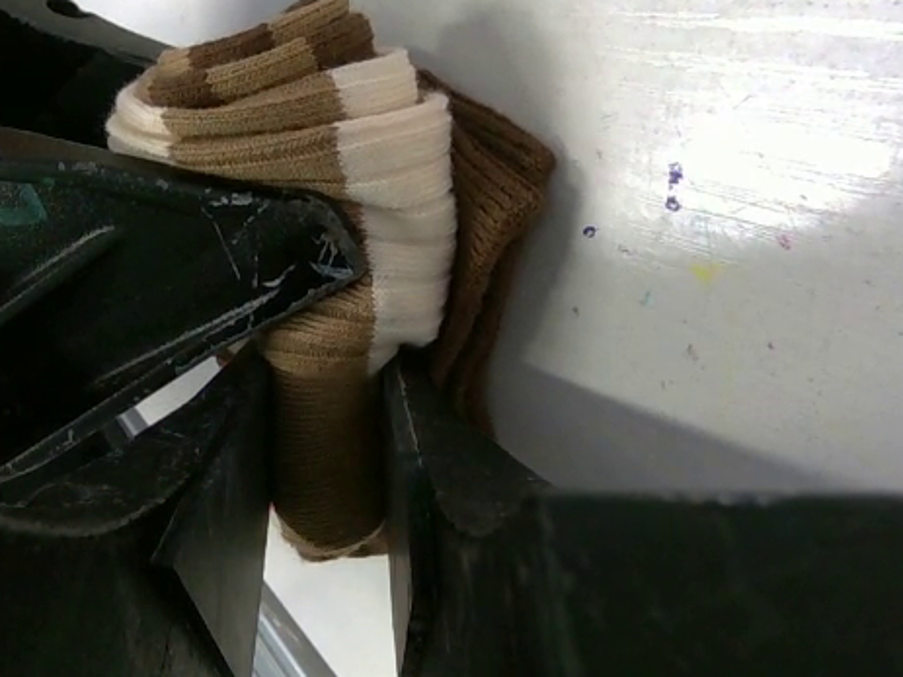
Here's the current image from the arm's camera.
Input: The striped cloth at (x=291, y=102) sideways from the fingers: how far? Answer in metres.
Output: 0.004 to the left
